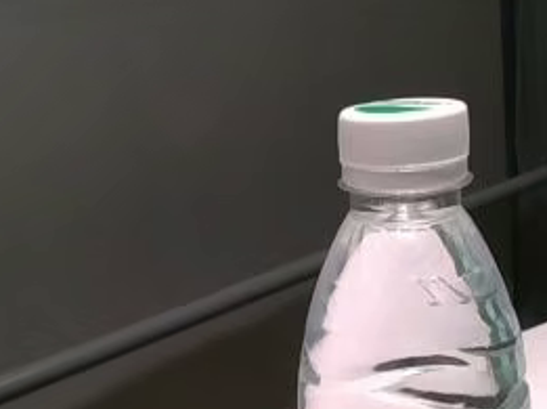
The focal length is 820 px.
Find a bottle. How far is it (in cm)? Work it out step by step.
Position in the image: (413, 386)
Edges: (300, 385), (524, 385)
Apparent size = 524 - 300 = 224 px
True size: about 5.8 cm
Depth = focal length * true size / apparent size = 820 * 5.8 / 224 = 21.2 cm
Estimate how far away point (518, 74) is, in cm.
132.4
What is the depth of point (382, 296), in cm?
20.4
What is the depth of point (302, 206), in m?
1.119
